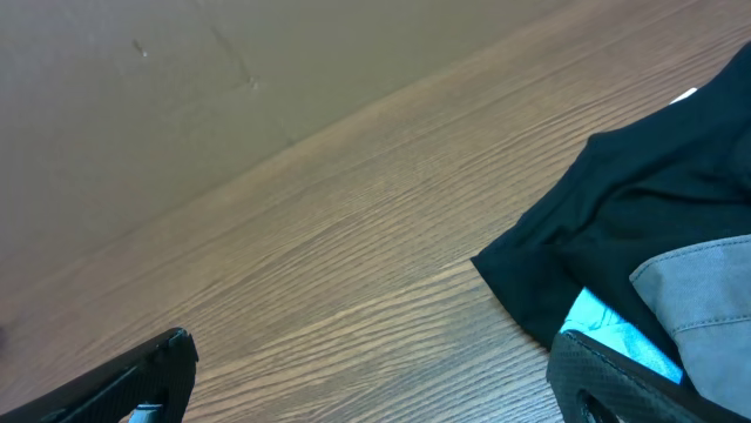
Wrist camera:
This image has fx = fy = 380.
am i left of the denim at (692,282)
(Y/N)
Y

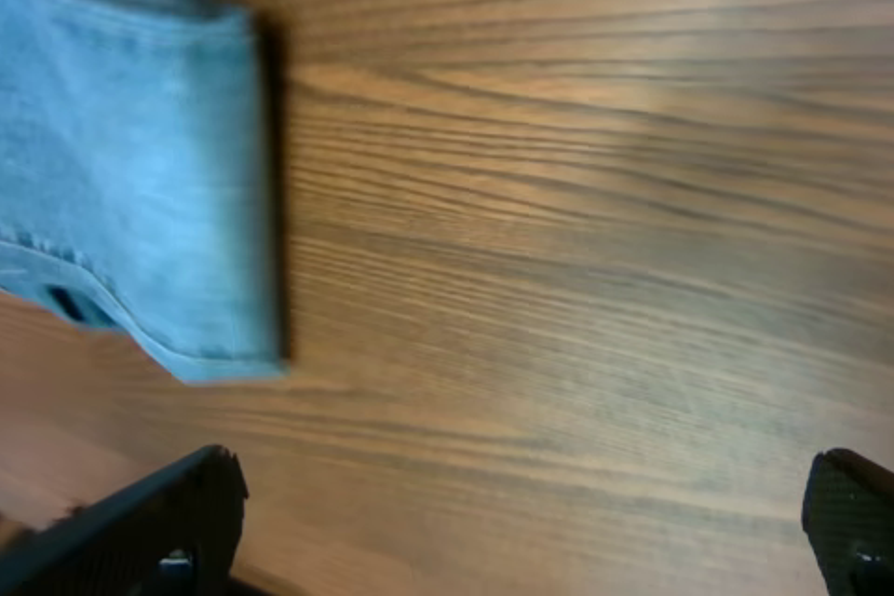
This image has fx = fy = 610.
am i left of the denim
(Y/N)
N

